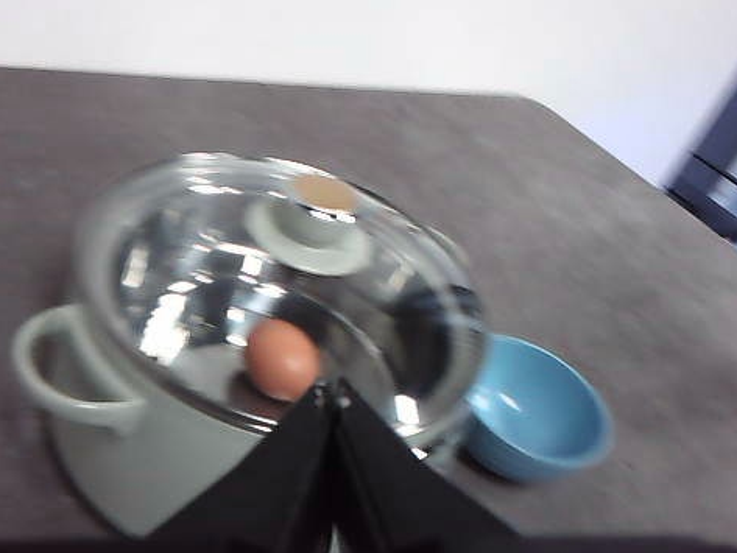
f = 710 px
From the lens, the point at column 438, row 302 is about 462 mm away.
In camera coordinates, the reddish-brown egg @ column 284, row 357 has a depth of 442 mm.
In this image, the depth of the point at column 292, row 332 is roughly 456 mm.
Of the point at column 399, row 243 and the point at column 45, row 207, the one nearer the lens is the point at column 399, row 243.
The point at column 22, row 88 appears at a camera distance of 709 mm.
When the point at column 80, row 295 and the point at column 574, row 331 are compared by distance to the camera, the closer is the point at column 80, row 295.
